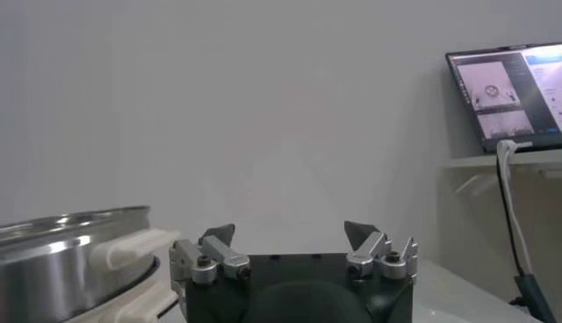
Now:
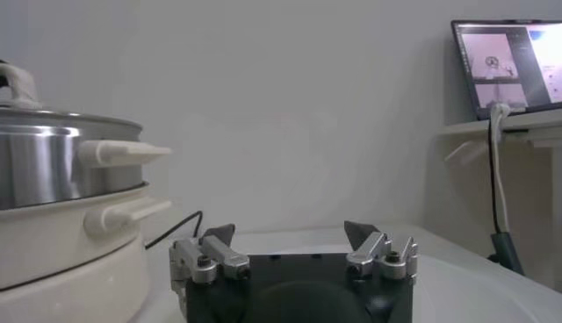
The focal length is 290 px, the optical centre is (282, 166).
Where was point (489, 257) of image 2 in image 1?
[514, 301]
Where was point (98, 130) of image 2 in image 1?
[108, 229]
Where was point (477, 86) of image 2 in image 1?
[479, 117]
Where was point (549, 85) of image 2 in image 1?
[553, 109]
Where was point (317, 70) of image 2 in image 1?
[317, 114]
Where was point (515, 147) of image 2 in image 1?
[527, 176]
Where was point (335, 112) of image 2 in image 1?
[339, 154]
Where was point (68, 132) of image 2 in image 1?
[80, 241]
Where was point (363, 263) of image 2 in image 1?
on the gripper
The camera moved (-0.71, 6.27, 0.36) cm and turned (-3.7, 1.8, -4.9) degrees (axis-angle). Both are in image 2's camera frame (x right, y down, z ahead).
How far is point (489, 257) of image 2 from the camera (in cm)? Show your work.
In image 1: (514, 301)
Lens distortion: small
Without the rotation = (514, 301) rotated by (3.7, -1.8, 4.9) degrees = (482, 294)
Parallax in y = 294 - 257 = 37 px
Pixels from centre = 294 - 166 = 128 px
Depth = (focal length * move down - pixels from centre * move ahead) / parallax = (290 * 6.27 - 128 * 0.36) / 37 = (1818.3 - 46.08) / 37 = 1772.22 / 37 = 47.9 cm
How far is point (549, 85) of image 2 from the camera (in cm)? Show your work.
In image 1: (553, 109)
Lens distortion: small
Without the rotation = (553, 109) rotated by (3.7, -1.8, 4.9) degrees = (544, 114)
Parallax in y = 114 - 85 = 29 px
Pixels from centre = 114 - 166 = -52 px
Depth = (focal length * move down - pixels from centre * move ahead) / parallax = (290 * 6.27 - (-52) * 0.36) / 29 = (1818.3 - (-18.72)) / 29 = 1837.02 / 29 = 63.3 cm
